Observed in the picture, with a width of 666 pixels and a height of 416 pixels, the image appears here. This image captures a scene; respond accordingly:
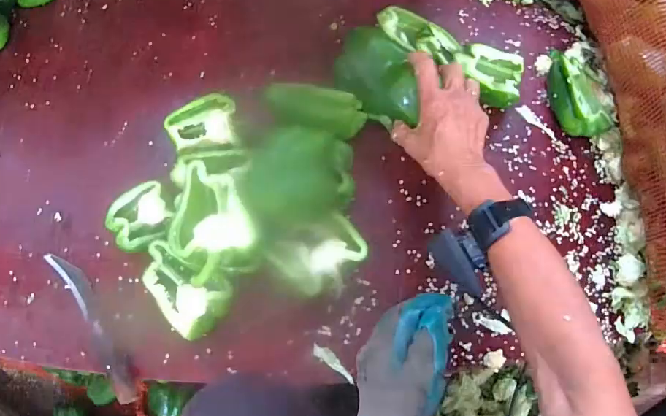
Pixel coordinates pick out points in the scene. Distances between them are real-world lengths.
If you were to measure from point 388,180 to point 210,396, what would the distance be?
12.01 inches

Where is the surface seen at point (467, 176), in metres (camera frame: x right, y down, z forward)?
(0.127, -0.028, 0.413)

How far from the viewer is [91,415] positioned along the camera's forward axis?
0.667 metres

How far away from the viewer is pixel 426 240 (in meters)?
0.495

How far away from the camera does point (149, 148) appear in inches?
20.12

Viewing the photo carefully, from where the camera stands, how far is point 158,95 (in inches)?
21.21

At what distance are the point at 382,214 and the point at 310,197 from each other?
10.6cm

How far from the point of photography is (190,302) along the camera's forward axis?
1.407 feet

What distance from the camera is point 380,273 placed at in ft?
1.584

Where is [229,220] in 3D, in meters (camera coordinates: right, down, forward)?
(-0.096, 0.013, 0.415)

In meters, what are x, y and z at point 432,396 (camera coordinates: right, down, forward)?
(0.080, 0.146, 0.323)

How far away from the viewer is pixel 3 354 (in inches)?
16.49

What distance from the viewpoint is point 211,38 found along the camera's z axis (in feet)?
1.872

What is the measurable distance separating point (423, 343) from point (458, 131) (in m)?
0.208

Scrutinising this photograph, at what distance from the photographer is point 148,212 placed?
46.8cm
